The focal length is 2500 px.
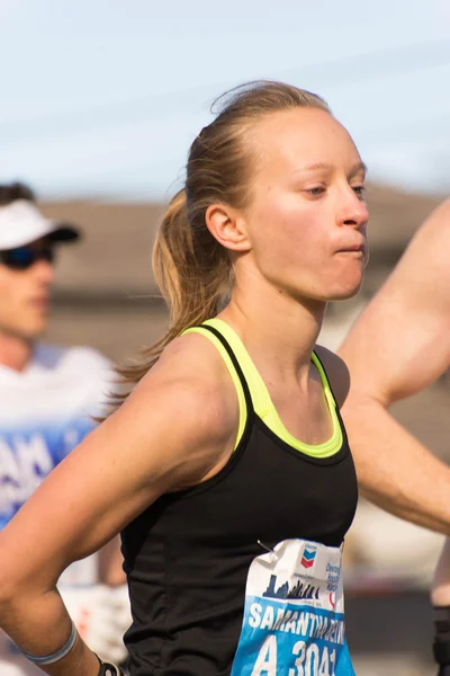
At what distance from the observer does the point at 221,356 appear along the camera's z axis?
4.62m

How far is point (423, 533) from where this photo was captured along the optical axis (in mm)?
17422

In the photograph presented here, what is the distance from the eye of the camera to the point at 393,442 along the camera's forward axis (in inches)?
244

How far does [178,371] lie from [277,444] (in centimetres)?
23

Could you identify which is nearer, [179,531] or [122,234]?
[179,531]

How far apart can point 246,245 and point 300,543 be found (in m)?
0.64

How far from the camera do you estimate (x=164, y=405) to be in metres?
4.30

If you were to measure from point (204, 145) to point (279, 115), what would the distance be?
11.2 inches

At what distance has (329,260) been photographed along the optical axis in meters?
4.66

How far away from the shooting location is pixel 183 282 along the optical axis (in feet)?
17.4

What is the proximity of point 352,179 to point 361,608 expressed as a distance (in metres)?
12.3

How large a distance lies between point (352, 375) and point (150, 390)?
207cm

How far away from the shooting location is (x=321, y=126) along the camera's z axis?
4805mm

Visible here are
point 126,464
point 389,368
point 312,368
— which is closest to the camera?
point 126,464

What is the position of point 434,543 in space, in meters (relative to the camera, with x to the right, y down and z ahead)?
(1.45, 1.42, 17.27)

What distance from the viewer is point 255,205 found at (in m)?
4.82

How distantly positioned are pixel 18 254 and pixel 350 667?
17.5 feet

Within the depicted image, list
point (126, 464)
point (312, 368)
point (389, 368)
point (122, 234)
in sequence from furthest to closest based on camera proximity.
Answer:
point (122, 234)
point (389, 368)
point (312, 368)
point (126, 464)

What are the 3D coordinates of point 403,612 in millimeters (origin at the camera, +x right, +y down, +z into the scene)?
(1188, 1825, 16641)

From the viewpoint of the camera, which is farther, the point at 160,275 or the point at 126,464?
the point at 160,275

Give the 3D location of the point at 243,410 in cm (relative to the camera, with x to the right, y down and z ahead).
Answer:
(3, 13, 451)

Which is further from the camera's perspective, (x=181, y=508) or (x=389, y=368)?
(x=389, y=368)

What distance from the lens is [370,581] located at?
55.0 feet
